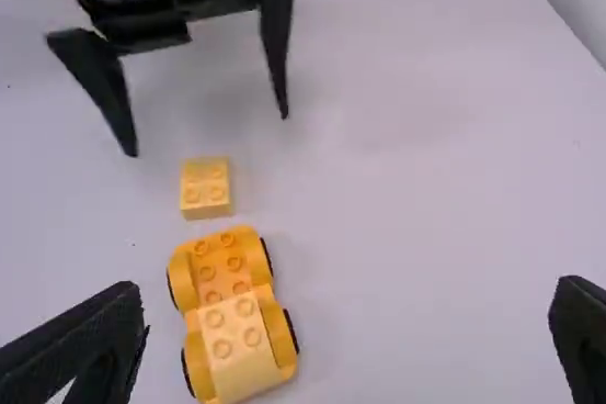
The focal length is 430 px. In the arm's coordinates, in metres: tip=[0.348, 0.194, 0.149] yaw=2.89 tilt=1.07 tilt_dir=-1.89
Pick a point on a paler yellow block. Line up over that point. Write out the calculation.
Paler yellow block: at (205, 181)
Spot straight below the gripper: (313, 392)
Gap right in the image ≈ -0.079 m
Gap up in the image ≈ 0.123 m
Image right, in the arm's axes = (cos(yaw), sin(yaw)) = (cos(2.89), sin(2.89)) = (-0.969, 0.249)
Image up, in the arm's axes = (-sin(yaw), cos(yaw)) = (-0.249, -0.969)
Move = gap right × image right + gap up × image up = -0.079 × (-0.969, 0.249) + 0.123 × (-0.249, -0.969) = (0.046, -0.139) m
Target = tip + move = (0.348, 0.194) + (0.046, -0.139) = (0.394, 0.055) m
Length of the move = √(0.046² + (-0.139)²) = 0.146 m
Already lined up (within 0.02 m)? 0.146 ≥ 0.02, so no
